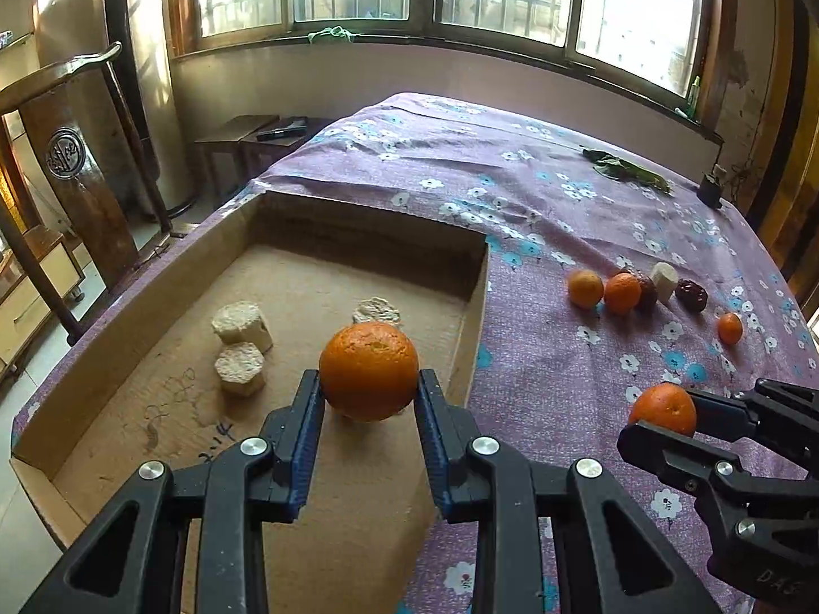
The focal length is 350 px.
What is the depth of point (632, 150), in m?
1.01
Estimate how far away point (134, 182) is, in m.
1.51
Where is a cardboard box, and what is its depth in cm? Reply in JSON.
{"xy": [136, 396], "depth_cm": 17.8}
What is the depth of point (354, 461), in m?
0.16
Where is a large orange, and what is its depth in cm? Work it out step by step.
Position in the image: (369, 365)
Edges: (368, 321), (368, 421)
Size in the image = 421 - 321 = 100 px
Actual size ≈ 3.3 cm
Depth = focal length × actual size / size in the image = 350 × 3.3 / 100 = 11.6 cm
